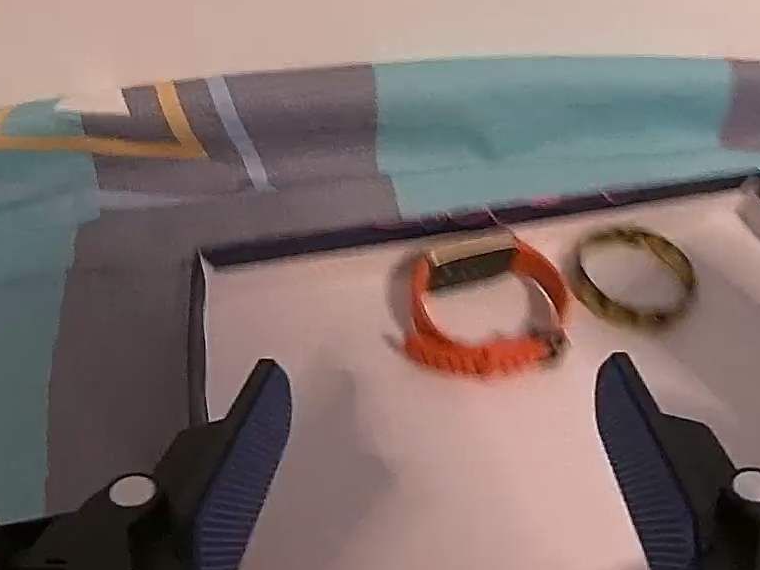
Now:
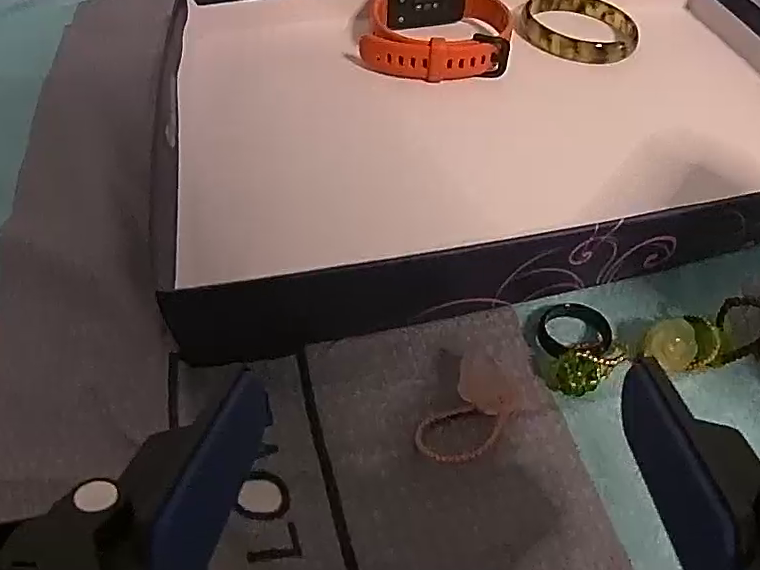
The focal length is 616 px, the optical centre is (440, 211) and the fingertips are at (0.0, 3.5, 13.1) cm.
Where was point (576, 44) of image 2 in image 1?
[633, 313]
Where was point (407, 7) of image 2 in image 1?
[449, 272]
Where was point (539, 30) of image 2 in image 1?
[593, 293]
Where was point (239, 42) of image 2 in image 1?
[264, 309]
